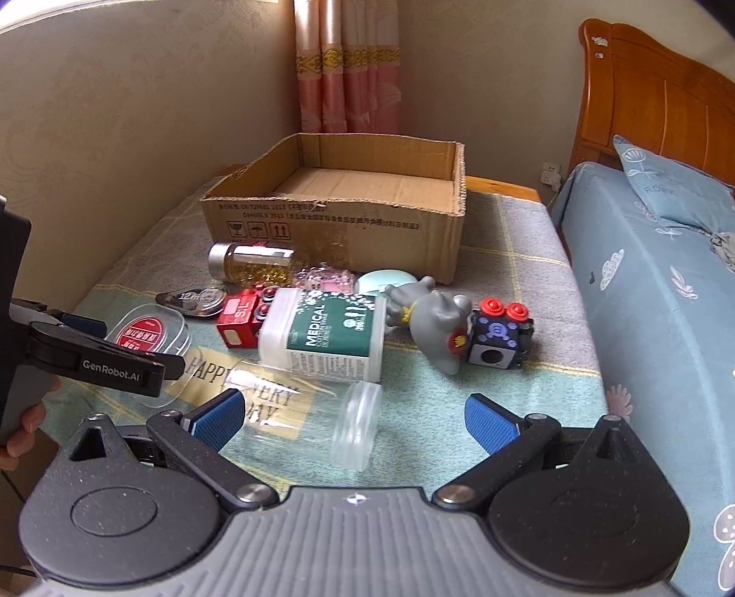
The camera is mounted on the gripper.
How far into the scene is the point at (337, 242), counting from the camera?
30.6cm.
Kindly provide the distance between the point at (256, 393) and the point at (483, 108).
139.9cm.
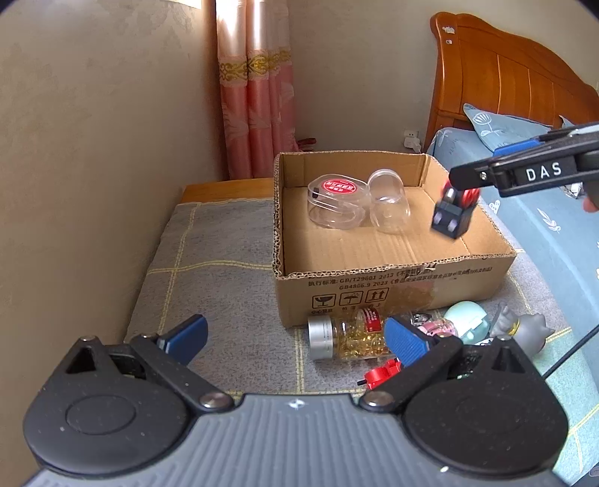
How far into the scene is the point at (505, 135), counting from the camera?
90.6cm.
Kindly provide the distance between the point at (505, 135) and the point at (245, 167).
113.0cm.
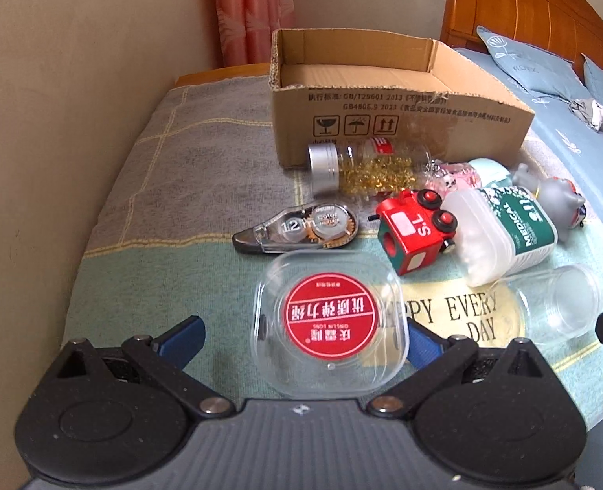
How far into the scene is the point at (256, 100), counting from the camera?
32.0cm.
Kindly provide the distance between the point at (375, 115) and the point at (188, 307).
19.2cm.
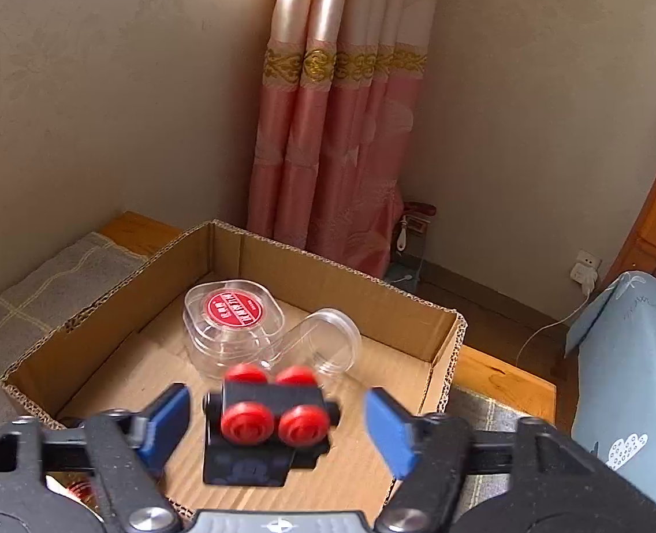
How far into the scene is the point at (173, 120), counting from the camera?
54.9cm.
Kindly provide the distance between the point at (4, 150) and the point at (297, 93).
44.3cm.
